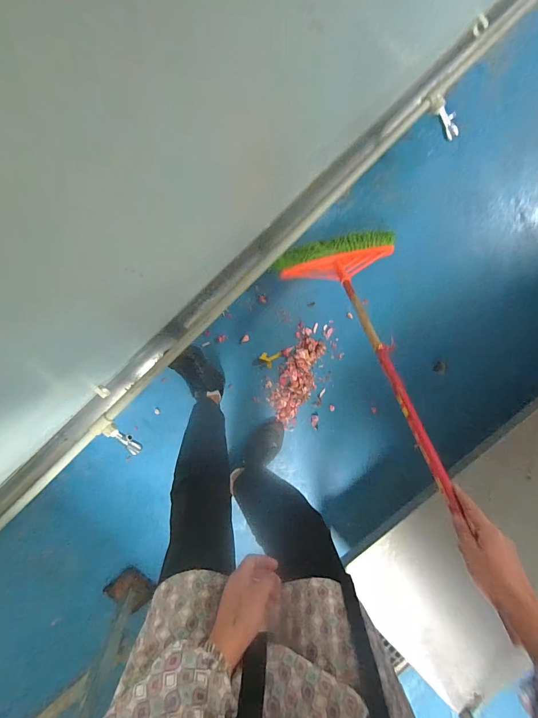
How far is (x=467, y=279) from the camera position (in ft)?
3.826

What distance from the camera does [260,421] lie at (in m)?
1.107

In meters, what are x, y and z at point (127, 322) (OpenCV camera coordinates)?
(-0.332, -0.087, 0.784)

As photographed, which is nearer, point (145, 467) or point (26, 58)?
point (26, 58)

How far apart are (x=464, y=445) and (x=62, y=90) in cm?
135.2

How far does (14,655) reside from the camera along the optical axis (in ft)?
3.845

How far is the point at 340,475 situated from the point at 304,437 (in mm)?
189

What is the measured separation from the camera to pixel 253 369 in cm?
108.9

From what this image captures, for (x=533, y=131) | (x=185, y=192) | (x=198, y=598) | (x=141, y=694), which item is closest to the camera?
(x=141, y=694)

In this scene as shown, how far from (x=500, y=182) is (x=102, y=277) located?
1266 mm

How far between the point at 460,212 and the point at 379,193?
32.3cm

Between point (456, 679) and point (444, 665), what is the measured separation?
0.145 ft

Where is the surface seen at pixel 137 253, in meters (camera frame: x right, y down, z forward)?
(-0.292, -0.233, 0.739)

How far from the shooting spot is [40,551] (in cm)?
115.8

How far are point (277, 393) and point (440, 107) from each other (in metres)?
0.946

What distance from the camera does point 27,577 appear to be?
116.0 cm

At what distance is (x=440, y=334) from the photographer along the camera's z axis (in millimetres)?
1216

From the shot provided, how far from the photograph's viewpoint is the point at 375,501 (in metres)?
1.146

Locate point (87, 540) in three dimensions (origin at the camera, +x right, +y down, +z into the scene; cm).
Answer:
(-64.3, 64.5, 118.3)

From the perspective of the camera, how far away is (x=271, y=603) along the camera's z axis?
1.718ft

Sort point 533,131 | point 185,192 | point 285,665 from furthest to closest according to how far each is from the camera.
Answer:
point 533,131
point 185,192
point 285,665

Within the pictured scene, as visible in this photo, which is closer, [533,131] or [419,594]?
[533,131]

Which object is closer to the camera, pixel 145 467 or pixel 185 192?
pixel 185 192
